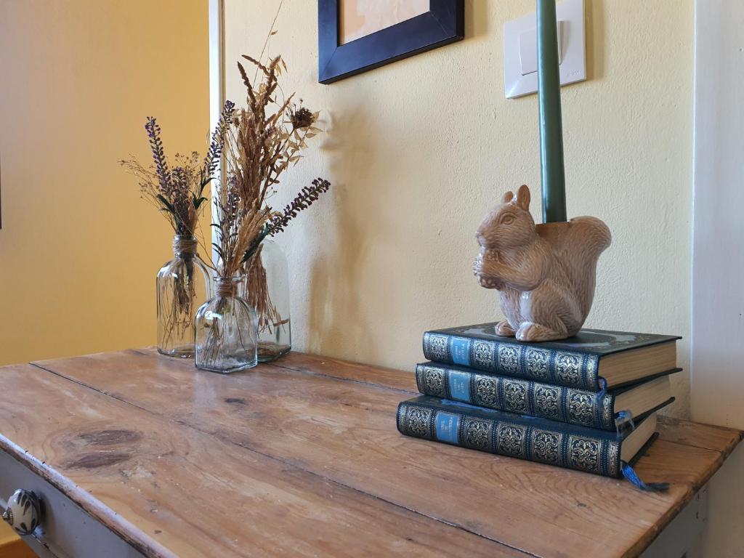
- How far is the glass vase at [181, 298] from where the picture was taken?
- Roughly 104.0cm from the viewpoint.
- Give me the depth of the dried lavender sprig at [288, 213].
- It's about 96.2cm away.
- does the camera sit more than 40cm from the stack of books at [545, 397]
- yes
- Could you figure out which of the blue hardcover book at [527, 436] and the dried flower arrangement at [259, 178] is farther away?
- The dried flower arrangement, I'd say.
